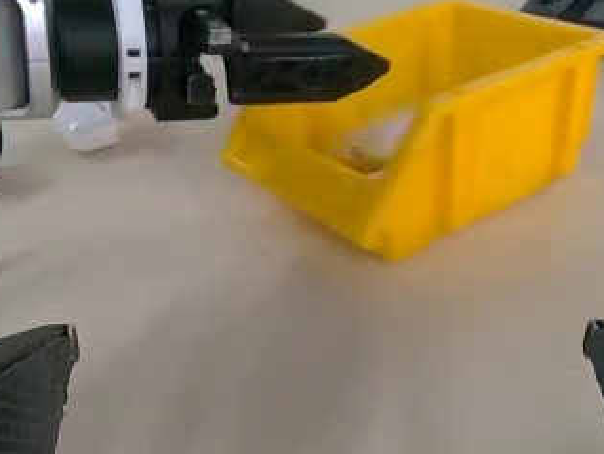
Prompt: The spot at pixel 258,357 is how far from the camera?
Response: 13.5 inches

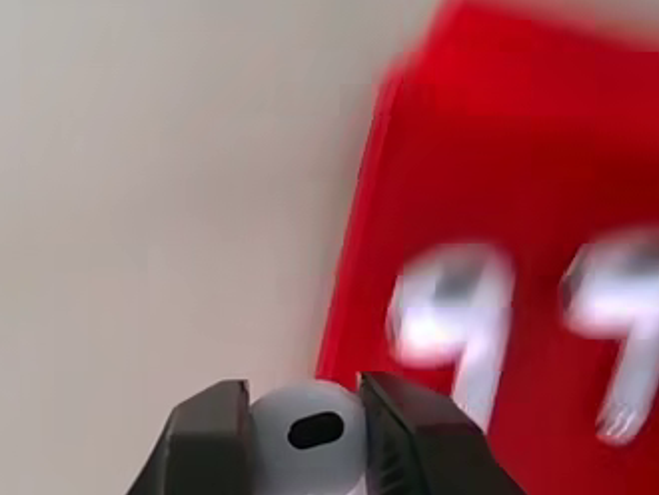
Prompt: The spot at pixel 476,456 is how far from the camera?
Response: 2.9 inches

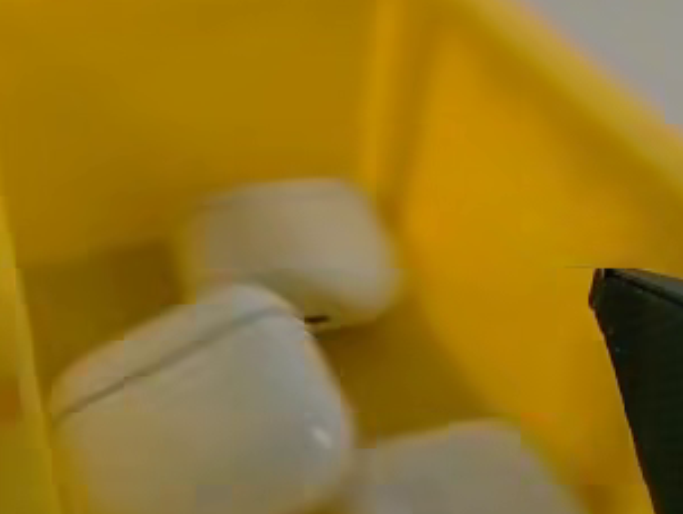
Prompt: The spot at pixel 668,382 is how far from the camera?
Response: 3.6 inches

